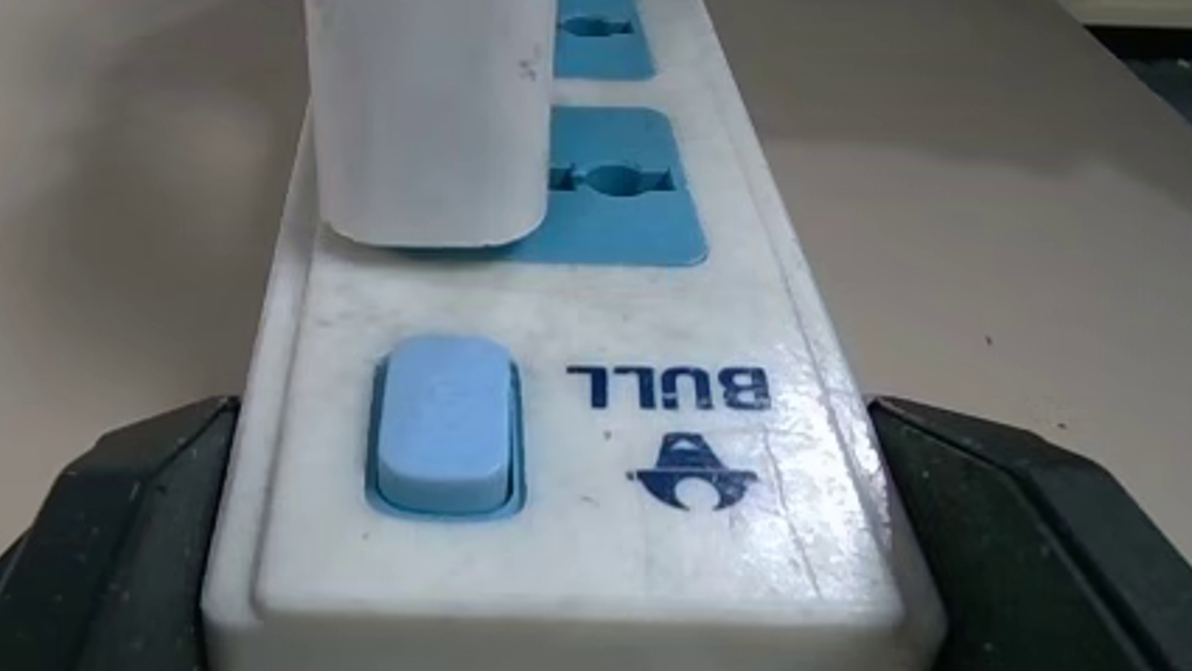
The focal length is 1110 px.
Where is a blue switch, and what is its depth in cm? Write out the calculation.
Location: (447, 461)
Edges: (374, 426), (517, 426)
Span in the image = 517 − 374 = 143 px
True span ≈ 1.2 cm
Depth = focal length × true span ÷ span in the image = 1110 × 1.2 ÷ 143 = 9.3 cm
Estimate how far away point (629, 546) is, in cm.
8.8
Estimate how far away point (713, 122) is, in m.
0.140
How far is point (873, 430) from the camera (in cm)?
9.9
